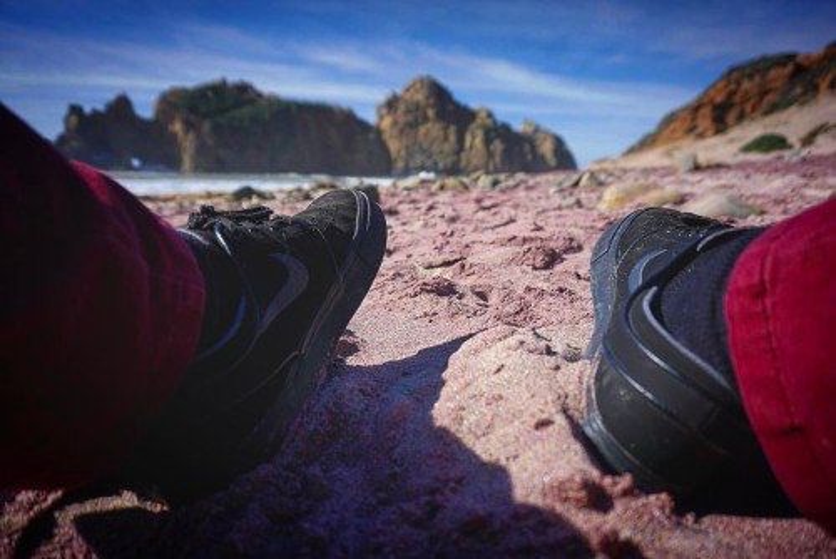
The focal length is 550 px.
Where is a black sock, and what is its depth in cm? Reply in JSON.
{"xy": [704, 302], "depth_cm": 34.8}
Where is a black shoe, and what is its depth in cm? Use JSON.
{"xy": [258, 337], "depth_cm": 41.8}
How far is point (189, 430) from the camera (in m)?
0.36
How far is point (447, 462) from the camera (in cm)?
38.7
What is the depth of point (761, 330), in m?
0.29
